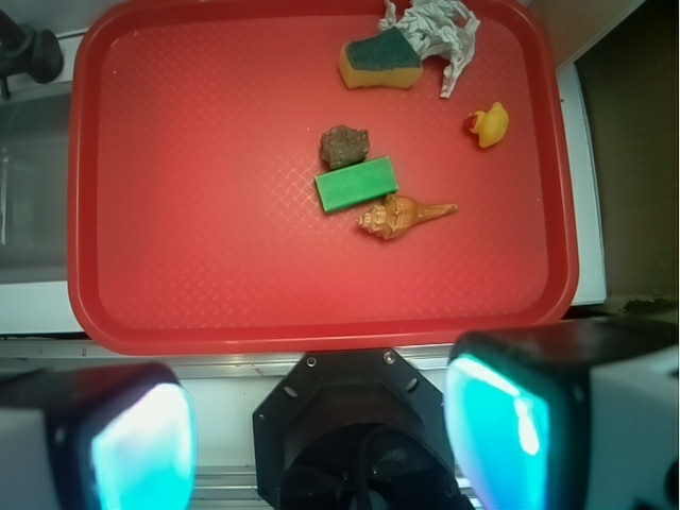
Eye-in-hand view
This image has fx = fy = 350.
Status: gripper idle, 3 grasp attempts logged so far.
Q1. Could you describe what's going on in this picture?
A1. A red tray holds a handful of small things: a sponge, a crumpled white piece of paper or cloth, a yellow toy duck, a brown rock-like lump, a green block and a spiral seashell. Two dark gripper fingers with glowing blue-green surfaces reach in from the bottom of the view, with a black mount between them.

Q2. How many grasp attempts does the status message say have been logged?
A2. 3 attempts

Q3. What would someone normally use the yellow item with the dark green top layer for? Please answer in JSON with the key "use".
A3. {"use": "scrubbing and washing dishes or surfaces"}

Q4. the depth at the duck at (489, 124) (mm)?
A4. 271

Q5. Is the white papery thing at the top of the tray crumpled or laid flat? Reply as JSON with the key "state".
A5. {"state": "crumpled"}

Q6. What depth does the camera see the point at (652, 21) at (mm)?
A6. 215

